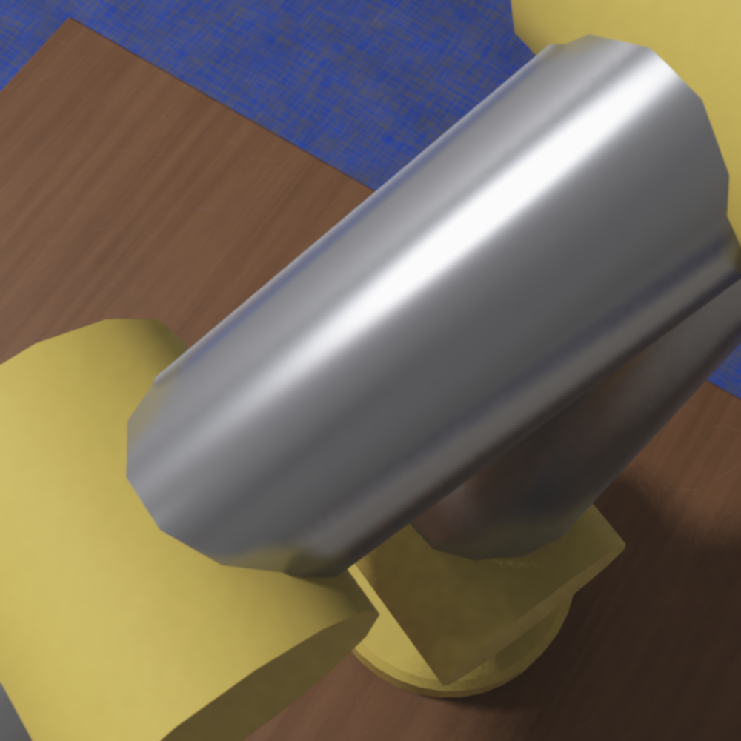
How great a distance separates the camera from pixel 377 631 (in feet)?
1.816

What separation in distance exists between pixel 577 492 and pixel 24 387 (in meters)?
0.187

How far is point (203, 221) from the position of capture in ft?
2.213

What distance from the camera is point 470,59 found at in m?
1.450

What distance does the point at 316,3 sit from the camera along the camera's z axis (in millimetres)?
1483

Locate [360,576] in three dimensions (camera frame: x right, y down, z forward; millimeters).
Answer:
(-5, 98, 563)

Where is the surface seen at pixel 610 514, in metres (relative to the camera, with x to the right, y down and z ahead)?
(0.124, 0.075, 0.610)

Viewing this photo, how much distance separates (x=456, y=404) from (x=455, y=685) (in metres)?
0.310

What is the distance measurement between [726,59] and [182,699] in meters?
0.183

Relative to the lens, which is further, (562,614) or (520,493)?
(562,614)

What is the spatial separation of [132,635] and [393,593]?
20.3cm

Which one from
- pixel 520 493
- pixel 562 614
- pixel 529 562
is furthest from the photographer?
pixel 562 614

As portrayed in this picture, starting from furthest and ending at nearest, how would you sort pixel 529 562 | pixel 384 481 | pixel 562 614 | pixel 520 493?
pixel 562 614 > pixel 529 562 > pixel 520 493 > pixel 384 481

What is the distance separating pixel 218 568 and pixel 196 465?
0.026m

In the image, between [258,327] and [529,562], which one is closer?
[258,327]

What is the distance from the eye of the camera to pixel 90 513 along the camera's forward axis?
287 mm

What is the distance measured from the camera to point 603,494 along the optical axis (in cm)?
61.4

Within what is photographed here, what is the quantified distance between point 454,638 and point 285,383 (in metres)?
0.205

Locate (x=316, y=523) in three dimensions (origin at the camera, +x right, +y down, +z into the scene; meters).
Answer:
(-0.013, 0.037, 0.283)

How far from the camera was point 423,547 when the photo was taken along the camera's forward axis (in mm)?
450

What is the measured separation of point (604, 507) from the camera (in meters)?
0.611

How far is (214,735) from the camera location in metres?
0.313

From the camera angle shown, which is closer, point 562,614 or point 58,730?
point 58,730
